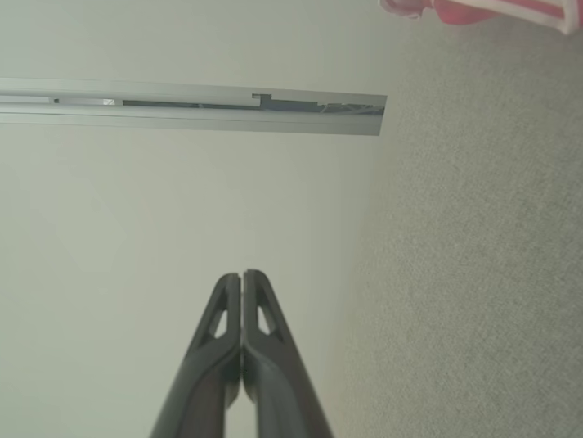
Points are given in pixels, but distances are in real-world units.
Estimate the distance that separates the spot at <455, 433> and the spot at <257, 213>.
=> 61.7 cm.
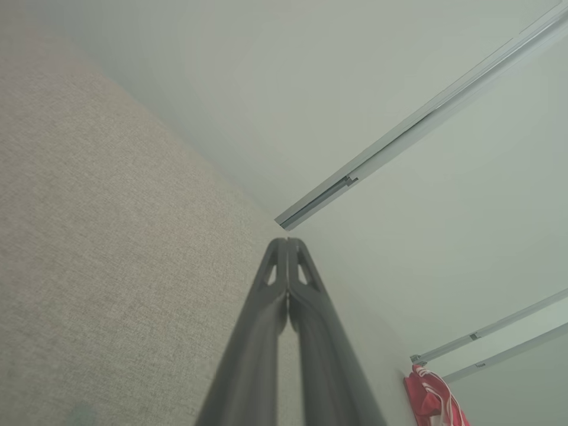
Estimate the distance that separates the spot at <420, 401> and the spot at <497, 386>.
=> 97.3 cm.
